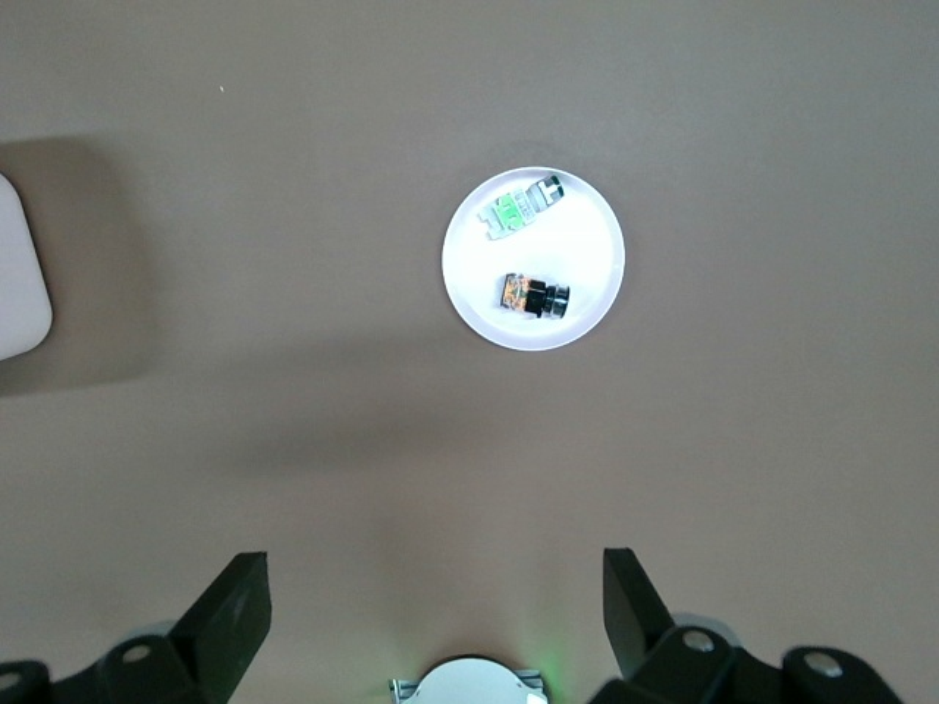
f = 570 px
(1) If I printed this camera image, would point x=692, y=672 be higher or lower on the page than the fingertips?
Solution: lower
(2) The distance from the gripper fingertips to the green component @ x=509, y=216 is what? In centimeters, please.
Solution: approx. 43.9 centimetres
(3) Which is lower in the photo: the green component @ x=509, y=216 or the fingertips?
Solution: the fingertips
